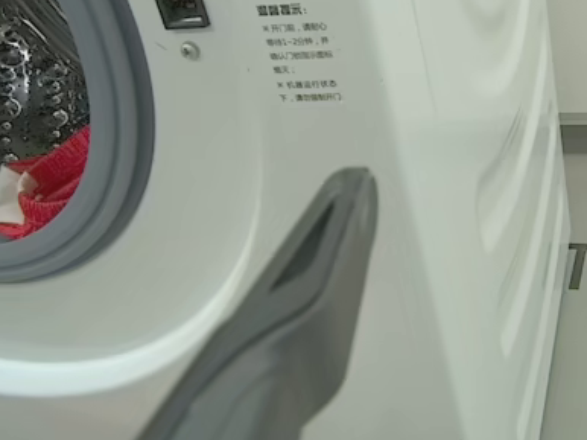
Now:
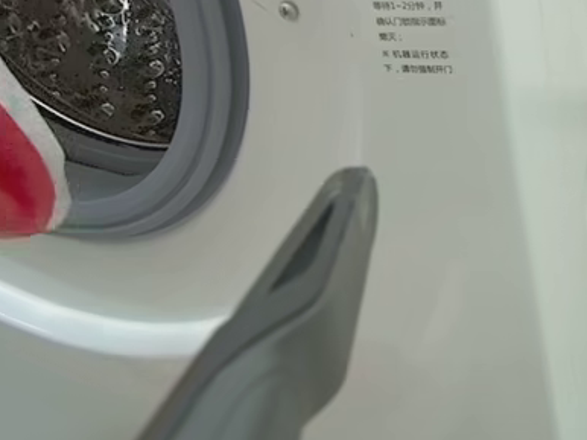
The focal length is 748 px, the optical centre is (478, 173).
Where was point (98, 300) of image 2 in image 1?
[9, 344]
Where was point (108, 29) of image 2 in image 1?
[9, 81]
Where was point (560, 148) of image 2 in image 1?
[449, 167]
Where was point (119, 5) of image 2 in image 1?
[19, 56]
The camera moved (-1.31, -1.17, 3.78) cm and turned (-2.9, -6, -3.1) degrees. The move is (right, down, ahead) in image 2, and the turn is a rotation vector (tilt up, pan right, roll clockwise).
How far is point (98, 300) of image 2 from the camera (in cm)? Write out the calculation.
Same point in image 1: (9, 344)
Lens distortion: small
Without the rotation = (9, 344) rotated by (2.9, 6, 3.1) degrees = (109, 274)
Shift in y = 274 - 300 = -26 px
Pixels from centre = 274 - 173 = 101 px
Depth = (focal length * move down - pixels from centre * move ahead) / shift = (748 * (-1.17) - 101 * 3.78) / (-26) = (-875.16 - 381.78) / (-26) = -1256.94 / (-26) = 48.3 cm
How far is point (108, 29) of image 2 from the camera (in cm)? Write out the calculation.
Same point in image 1: (9, 81)
Lens distortion: small
Without the rotation = (9, 81) rotated by (2.9, 6, 3.1) degrees = (115, 27)
Shift in x = 115 - 108 = 7 px, too small to triangulate
Depth ≈ 47.2 cm
